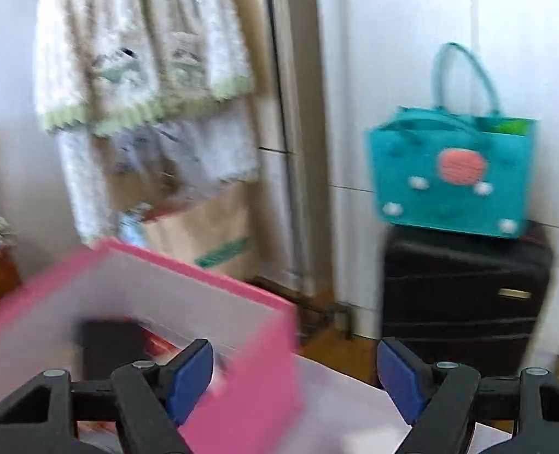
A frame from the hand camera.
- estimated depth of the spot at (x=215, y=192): 121.3cm
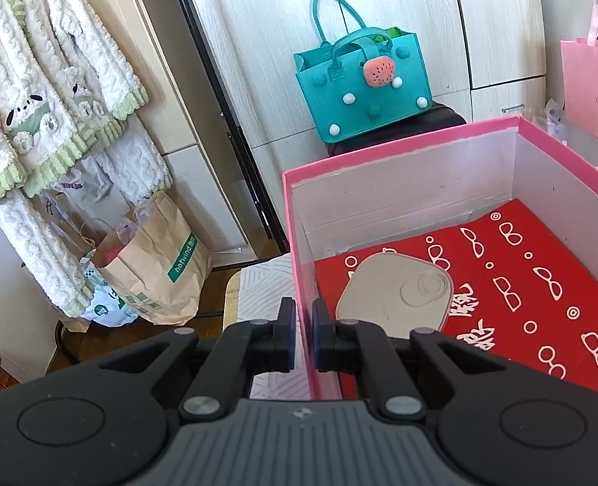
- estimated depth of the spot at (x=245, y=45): 79.0cm
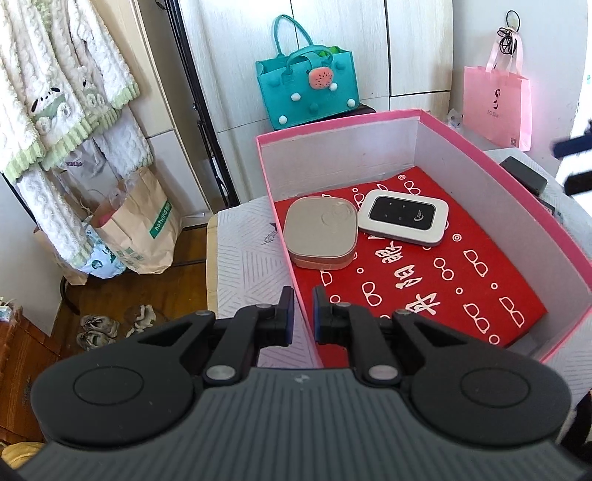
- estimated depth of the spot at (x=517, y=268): 20.3cm
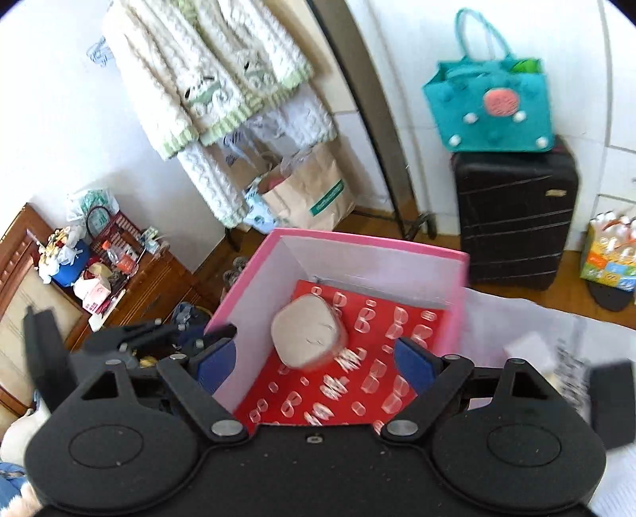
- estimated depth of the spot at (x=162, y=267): 105.5cm
